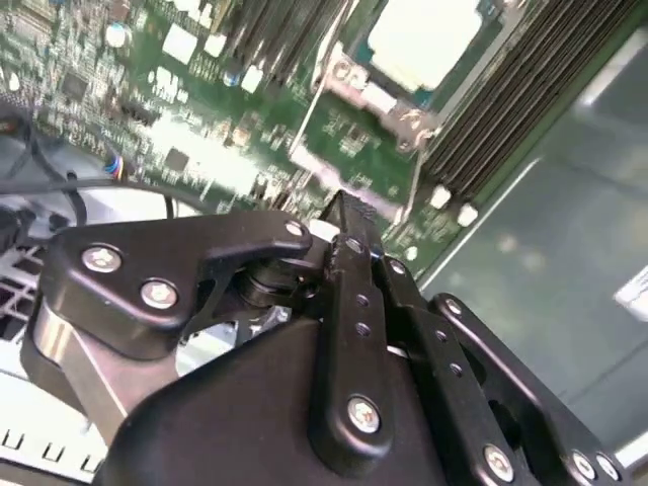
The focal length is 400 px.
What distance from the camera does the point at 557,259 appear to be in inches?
7.06

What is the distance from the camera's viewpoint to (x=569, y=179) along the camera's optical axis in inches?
7.68

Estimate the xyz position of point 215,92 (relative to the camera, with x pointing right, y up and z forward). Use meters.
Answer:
(-0.055, 0.076, 0.205)

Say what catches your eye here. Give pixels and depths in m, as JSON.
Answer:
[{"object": "thin metal socket lever", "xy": [307, 118], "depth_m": 0.214}]

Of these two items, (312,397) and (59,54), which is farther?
(59,54)

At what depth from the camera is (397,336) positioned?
0.105 m

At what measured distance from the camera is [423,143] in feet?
0.731

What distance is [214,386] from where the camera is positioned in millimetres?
64

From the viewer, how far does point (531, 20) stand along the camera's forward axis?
0.647 ft

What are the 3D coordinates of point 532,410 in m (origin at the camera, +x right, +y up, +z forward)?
(0.051, -0.042, 0.097)

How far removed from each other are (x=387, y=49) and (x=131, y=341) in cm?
17.9

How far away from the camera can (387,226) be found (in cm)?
24.6

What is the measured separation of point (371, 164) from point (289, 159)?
1.82 inches

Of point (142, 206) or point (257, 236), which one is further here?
point (142, 206)

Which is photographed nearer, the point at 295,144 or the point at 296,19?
the point at 296,19

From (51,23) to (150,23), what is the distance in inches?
1.81

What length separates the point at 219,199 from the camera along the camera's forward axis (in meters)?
0.232

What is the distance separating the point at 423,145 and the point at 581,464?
17.2 cm
